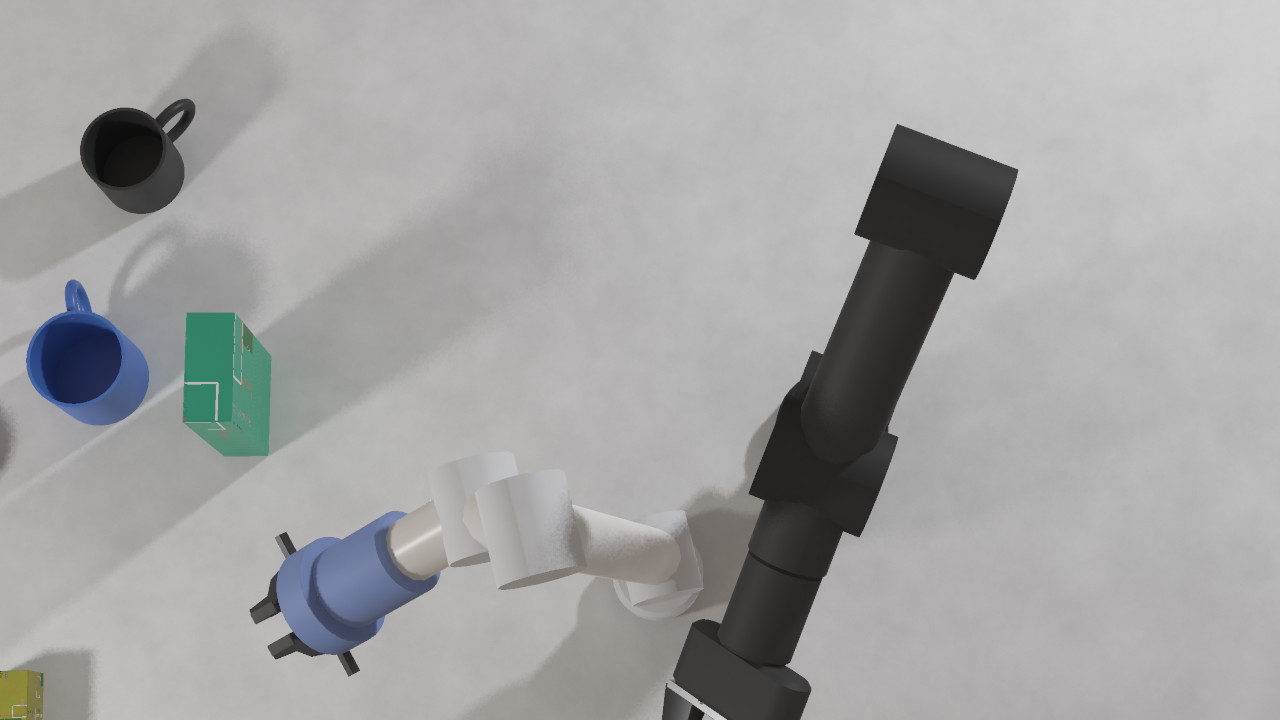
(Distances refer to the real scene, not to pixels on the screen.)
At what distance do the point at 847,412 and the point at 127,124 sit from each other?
817 millimetres

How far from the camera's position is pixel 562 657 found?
1.866 m

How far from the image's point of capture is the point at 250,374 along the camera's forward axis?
1.815 m

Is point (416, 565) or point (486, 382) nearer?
point (416, 565)

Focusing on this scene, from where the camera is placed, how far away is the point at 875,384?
138.9 cm

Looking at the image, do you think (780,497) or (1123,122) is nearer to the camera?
(780,497)

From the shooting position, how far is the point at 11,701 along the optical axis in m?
1.812

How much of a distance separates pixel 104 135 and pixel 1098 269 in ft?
2.901

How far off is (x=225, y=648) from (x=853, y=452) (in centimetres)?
69.1

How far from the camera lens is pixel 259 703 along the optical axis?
1.859 meters

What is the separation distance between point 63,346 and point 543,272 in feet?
1.387

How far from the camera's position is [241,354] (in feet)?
5.822

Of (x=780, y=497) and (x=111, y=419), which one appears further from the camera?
(x=111, y=419)

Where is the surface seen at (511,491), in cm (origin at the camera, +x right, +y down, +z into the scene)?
(-8.1, 8.3, 137.4)

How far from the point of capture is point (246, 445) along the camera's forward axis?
6.050 ft

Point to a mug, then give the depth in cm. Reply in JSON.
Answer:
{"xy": [86, 364], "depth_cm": 191.4}

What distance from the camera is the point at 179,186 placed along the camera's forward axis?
6.375ft

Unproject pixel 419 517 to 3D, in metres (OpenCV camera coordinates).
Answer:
(-0.148, 0.106, 1.468)
